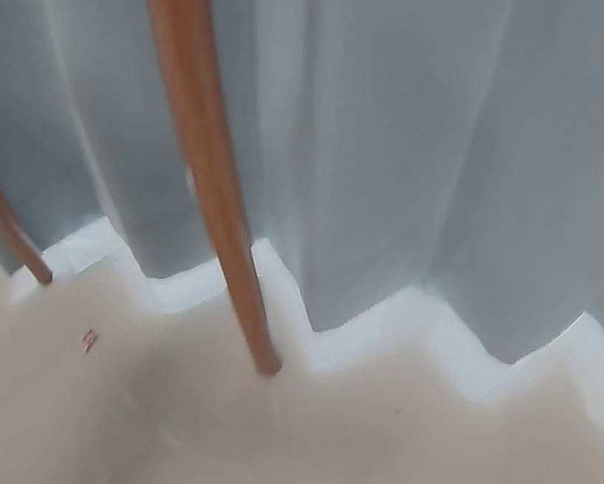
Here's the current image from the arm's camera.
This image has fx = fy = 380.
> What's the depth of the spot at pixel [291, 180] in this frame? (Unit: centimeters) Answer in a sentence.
Looking through the camera, the spot at pixel [291, 180] is about 29.0 cm away.
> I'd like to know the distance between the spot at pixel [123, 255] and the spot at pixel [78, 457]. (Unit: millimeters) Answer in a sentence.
The distance separating the spot at pixel [123, 255] and the spot at pixel [78, 457] is roughly 275 mm.
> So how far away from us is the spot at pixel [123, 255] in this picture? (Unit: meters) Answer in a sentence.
From the viewpoint of this photo, the spot at pixel [123, 255] is 0.531 m away.
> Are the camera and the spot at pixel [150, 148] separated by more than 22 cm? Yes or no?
yes
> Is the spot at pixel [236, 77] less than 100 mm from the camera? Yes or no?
no
